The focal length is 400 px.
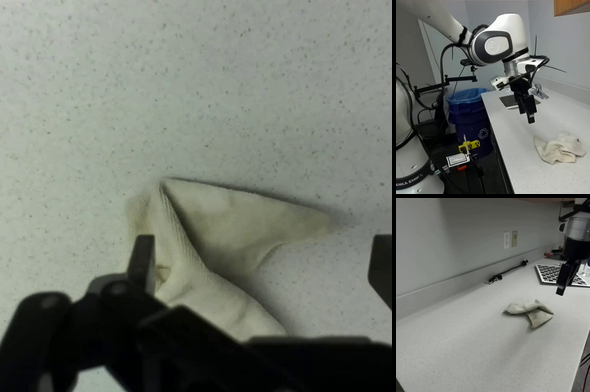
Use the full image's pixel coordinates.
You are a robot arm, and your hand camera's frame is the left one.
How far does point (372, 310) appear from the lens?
0.375 metres

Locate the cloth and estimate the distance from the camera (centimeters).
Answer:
(209, 289), 32.7 centimeters

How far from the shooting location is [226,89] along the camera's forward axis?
0.292 metres

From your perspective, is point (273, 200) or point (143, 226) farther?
point (143, 226)

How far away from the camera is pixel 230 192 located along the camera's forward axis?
0.308m

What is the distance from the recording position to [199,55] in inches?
11.14

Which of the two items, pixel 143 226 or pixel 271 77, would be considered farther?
pixel 143 226

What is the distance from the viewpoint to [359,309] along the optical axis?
1.226 ft

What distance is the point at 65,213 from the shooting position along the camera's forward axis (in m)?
0.333

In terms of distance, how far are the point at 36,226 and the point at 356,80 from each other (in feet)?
0.911

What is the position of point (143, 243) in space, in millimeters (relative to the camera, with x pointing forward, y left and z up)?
(148, 20, -18)

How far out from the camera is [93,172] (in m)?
0.319

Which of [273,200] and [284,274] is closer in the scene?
[273,200]

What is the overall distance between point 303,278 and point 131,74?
0.745ft

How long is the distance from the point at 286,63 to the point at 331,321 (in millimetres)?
242

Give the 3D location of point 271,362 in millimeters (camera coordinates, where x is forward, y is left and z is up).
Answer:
(81, -15, -34)

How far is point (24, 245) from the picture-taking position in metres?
0.345

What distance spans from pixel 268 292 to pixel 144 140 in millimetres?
178
